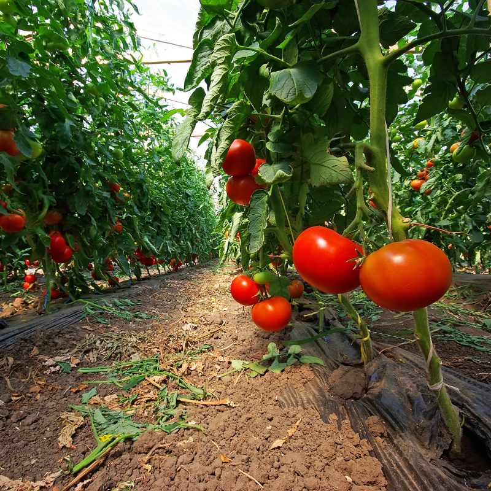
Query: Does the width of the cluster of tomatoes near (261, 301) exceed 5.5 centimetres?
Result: Yep.
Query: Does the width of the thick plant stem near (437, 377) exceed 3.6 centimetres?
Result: Nope.
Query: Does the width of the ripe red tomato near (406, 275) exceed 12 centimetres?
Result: Nope.
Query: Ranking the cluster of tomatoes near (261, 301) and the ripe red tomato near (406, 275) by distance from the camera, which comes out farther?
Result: The cluster of tomatoes, I'd say.
